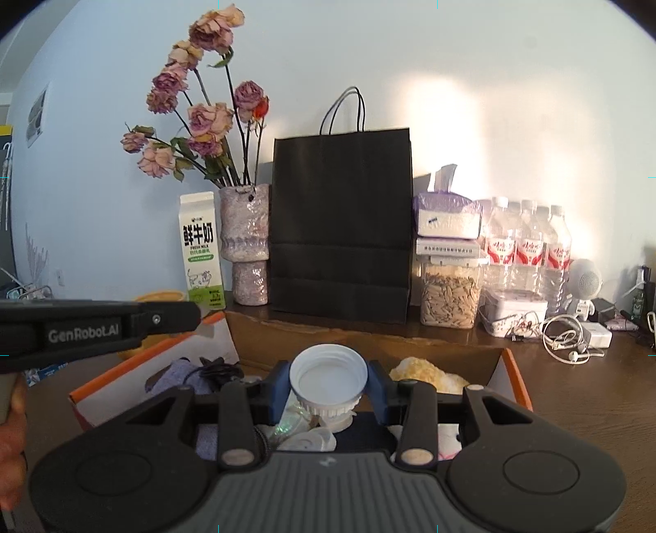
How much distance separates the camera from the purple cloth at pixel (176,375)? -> 0.245 m.
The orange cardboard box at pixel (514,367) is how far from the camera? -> 0.218 m.
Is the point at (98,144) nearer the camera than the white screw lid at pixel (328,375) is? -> Nope.
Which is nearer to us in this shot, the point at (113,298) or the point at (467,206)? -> The point at (467,206).
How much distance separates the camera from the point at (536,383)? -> 0.304 m.
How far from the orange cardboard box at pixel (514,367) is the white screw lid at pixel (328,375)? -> 0.178 m.
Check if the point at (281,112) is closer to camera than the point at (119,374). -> Nope.
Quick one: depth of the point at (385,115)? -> 0.514 m.
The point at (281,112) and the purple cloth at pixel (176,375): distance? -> 0.572 m.
